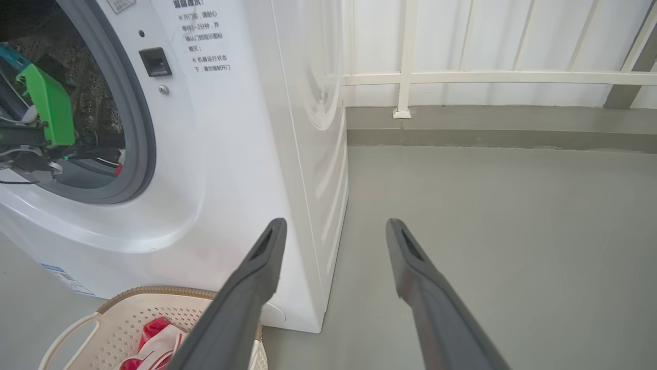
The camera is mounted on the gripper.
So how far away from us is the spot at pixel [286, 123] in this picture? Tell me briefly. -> Approximately 22.3 cm.
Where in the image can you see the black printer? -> I can't answer that: there isn't a black printer in the photo.
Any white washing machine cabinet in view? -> Yep.
